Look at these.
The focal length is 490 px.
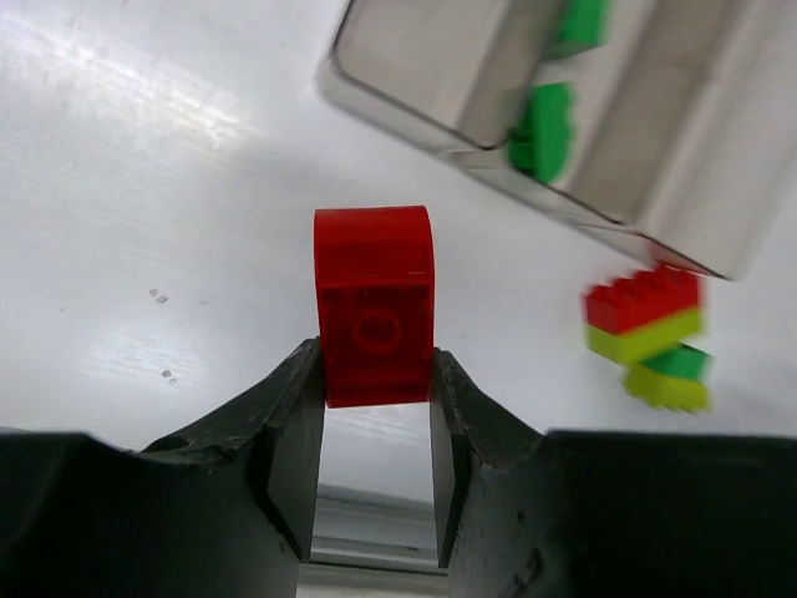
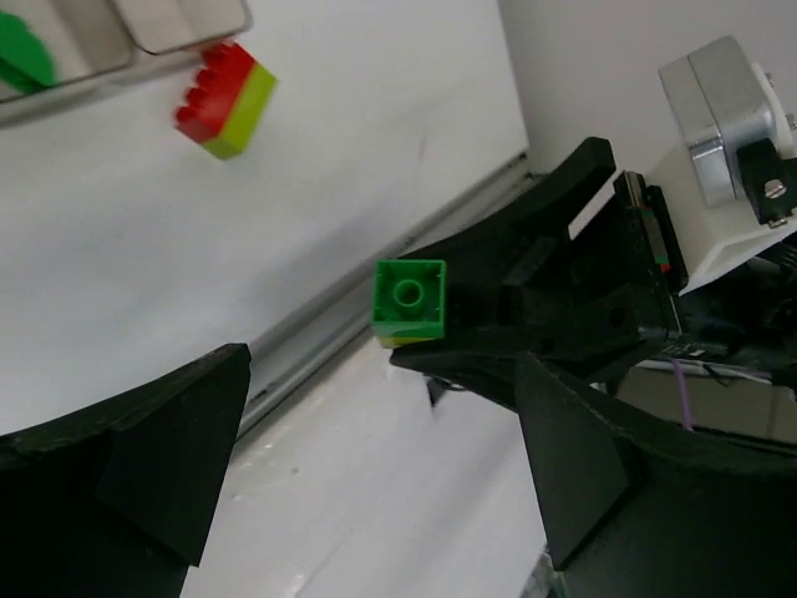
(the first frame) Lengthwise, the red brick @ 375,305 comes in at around 54mm.
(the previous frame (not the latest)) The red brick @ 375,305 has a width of 29mm.
